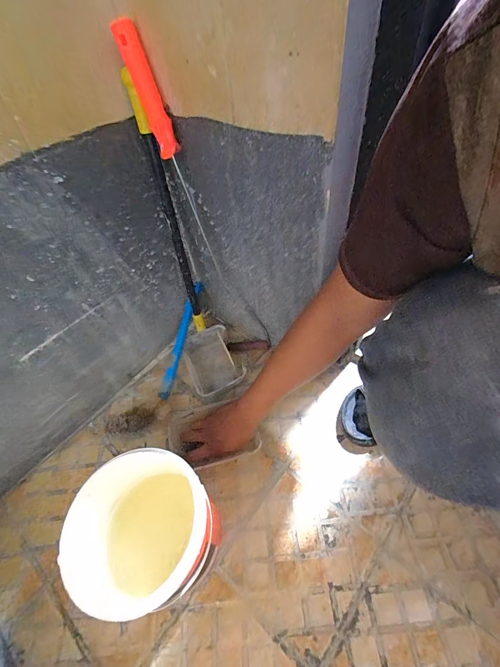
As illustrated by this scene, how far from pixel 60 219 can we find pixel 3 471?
0.48 m

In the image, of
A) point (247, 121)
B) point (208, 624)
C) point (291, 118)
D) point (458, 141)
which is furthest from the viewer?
point (208, 624)

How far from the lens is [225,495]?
562mm

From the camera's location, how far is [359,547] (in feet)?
1.64

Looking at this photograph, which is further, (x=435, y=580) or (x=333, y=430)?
(x=333, y=430)

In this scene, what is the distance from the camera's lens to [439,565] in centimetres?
47.3

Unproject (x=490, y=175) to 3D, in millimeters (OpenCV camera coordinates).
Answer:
(133, -87, 169)

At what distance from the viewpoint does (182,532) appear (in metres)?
0.50

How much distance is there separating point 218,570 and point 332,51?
2.269ft

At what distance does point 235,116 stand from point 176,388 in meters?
0.55

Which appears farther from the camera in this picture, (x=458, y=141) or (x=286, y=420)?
(x=286, y=420)

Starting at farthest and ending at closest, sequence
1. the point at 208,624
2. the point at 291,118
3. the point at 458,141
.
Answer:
the point at 208,624, the point at 291,118, the point at 458,141

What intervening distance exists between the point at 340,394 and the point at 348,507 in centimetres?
21.6

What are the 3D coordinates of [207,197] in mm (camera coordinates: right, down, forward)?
(-75, -244, 546)

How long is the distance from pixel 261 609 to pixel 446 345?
0.50 metres

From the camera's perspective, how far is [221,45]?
34.2 cm

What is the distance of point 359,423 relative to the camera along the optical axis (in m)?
0.60

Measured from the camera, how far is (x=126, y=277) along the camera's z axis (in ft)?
2.00

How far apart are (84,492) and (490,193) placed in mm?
547

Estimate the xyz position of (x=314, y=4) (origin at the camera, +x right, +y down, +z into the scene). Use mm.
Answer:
(57, -289, 268)

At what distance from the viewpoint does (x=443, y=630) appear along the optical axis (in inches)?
16.97

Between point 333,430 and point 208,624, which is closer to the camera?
point 208,624

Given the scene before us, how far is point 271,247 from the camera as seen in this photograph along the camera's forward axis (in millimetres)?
517
